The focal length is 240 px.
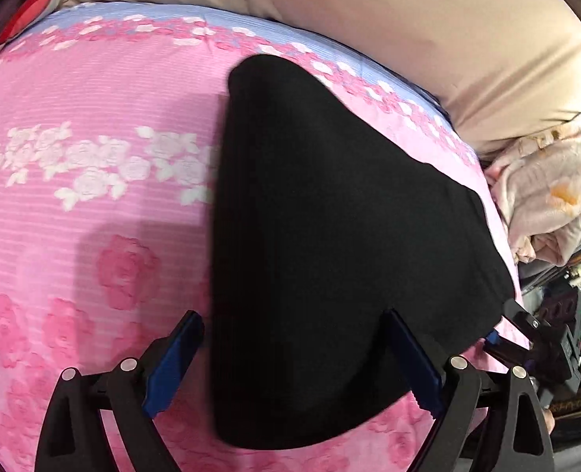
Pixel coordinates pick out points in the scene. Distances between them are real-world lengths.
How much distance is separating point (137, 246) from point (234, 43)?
287mm

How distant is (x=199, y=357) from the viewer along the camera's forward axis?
0.102m

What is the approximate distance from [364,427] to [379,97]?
43.5cm

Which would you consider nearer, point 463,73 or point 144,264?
point 144,264

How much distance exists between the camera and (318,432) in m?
0.094

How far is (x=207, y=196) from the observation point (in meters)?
0.141

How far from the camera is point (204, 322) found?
0.111 meters

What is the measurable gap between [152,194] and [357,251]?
0.122m

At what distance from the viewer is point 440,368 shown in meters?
0.065

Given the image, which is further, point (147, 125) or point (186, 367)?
point (147, 125)

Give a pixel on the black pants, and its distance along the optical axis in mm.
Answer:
[333, 238], 120 mm

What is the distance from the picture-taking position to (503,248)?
15.74 inches

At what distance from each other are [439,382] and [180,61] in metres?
0.306

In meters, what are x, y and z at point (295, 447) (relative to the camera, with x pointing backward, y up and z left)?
(-0.090, -0.110, -0.002)

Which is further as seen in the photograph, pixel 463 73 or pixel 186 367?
pixel 463 73

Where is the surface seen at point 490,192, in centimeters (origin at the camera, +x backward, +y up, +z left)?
(-52.1, 13.6, -58.4)

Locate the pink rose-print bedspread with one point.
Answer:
(77, 219)

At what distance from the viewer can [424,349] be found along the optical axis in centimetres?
7.7

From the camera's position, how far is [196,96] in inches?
6.68
